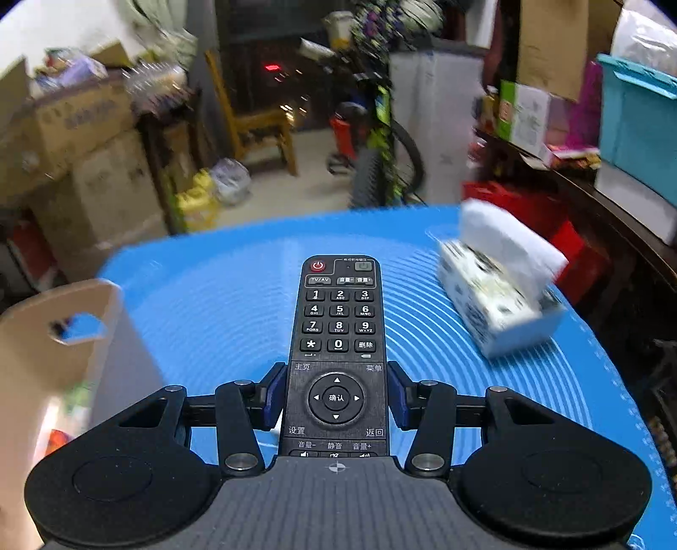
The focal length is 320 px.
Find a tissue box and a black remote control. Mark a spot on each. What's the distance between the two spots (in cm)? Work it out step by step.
Tissue box: pixel (499, 320), depth: about 24.2 cm
Black remote control: pixel (337, 394), depth: about 11.5 cm
Difference in the image plane: about 13.9 cm
Depth difference = 24.2 - 11.5 = 12.7 cm
Distance = sqrt(difference in the image plane^2 + depth difference^2) = sqrt(13.9^2 + 12.7^2) = 18.8 cm
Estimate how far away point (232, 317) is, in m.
0.338
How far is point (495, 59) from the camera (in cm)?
79.9
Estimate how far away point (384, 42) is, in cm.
99.3
